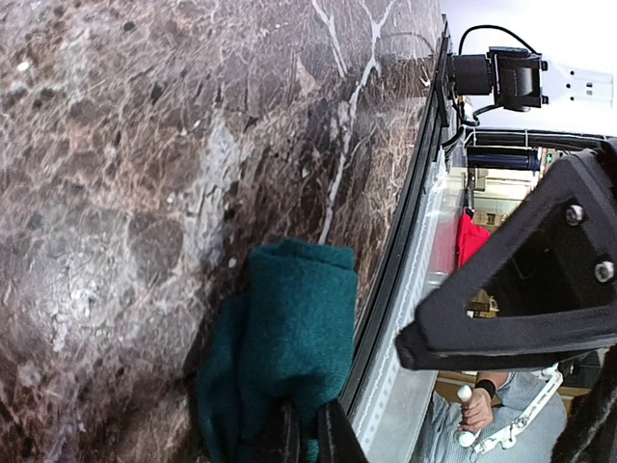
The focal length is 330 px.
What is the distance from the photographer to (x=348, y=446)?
0.198 feet

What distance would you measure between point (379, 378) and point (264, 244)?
0.17 m

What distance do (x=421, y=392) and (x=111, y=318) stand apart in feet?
1.58

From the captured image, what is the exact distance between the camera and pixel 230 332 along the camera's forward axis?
8.8cm

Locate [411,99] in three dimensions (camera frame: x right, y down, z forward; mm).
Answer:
(94, -114, 258)

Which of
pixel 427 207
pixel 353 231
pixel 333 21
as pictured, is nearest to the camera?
pixel 333 21

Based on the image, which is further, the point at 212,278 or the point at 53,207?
the point at 212,278

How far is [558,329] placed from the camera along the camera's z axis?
0.247 ft

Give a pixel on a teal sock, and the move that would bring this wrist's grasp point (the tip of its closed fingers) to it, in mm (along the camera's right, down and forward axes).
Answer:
(289, 328), offset (-5, -28, -10)

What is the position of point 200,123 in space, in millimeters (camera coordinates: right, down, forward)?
(-26, -28, 79)

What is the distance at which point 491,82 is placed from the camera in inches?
14.93

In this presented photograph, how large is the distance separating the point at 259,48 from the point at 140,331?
0.09 m

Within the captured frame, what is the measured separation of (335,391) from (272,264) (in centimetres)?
3.9

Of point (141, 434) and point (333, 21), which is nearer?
point (141, 434)

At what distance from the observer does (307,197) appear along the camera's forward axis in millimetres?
126

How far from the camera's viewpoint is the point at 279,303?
81 mm

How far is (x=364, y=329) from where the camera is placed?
0.649 ft

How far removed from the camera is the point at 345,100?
0.15 m
